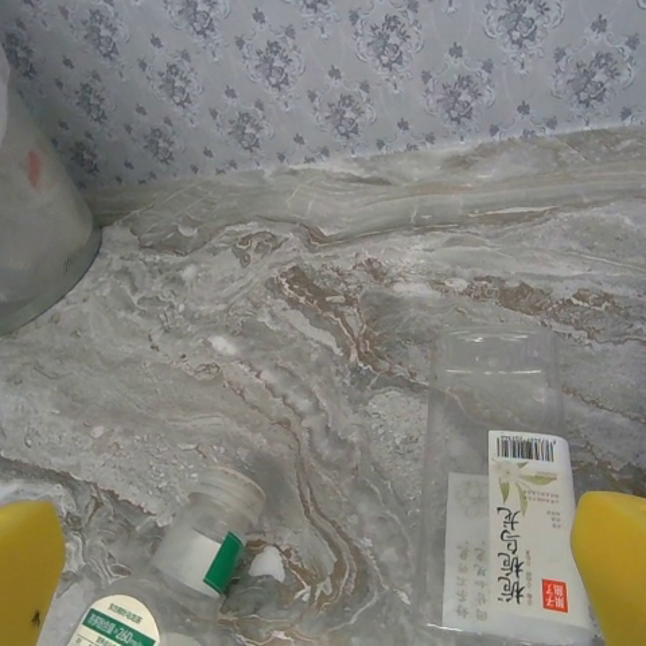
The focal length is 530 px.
Prompt: Which side of the gripper, from the camera's view, would an incorrect description put the white-labelled bottle seen at (199, 544) on, left or right? Format: JSON
Response: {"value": "right"}

Prompt: Moving the white-labelled bottle seen at (199, 544) which way, left or right, would make it more off-centre in the picture? Format: JSON
Response: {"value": "left"}

